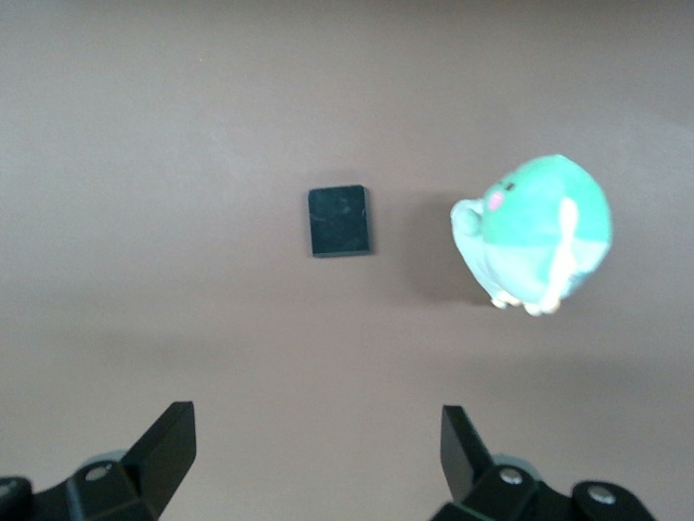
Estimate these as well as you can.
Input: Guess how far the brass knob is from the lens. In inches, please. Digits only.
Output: Not visible
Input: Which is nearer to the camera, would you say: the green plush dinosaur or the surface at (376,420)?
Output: green plush dinosaur
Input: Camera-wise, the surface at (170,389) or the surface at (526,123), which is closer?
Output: surface at (526,123)
